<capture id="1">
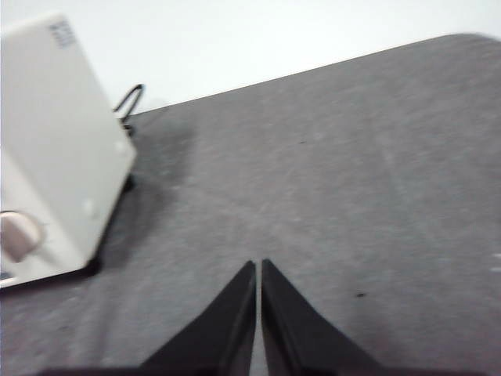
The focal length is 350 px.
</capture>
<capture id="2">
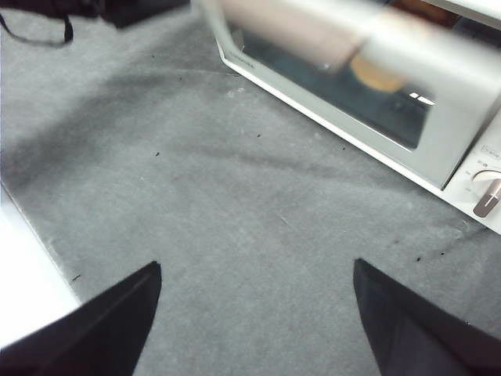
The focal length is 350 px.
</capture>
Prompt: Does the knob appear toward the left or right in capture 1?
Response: Left

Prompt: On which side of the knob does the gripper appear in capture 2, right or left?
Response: Left

